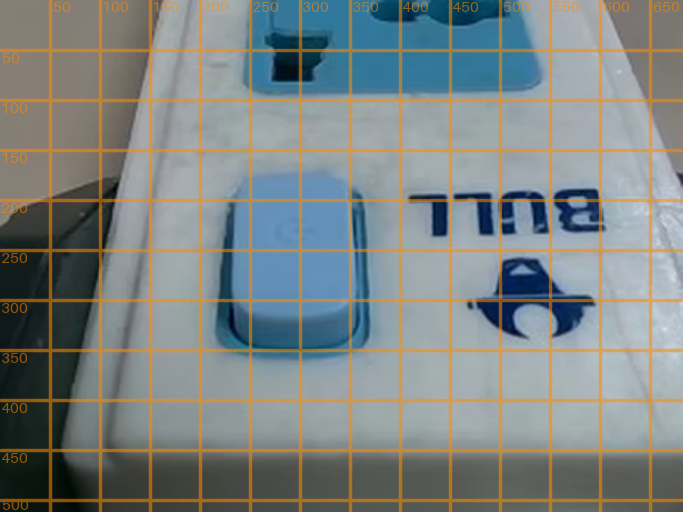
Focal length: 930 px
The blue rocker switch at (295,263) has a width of 0.5 inches.
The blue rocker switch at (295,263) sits 3.1 inches from the camera.
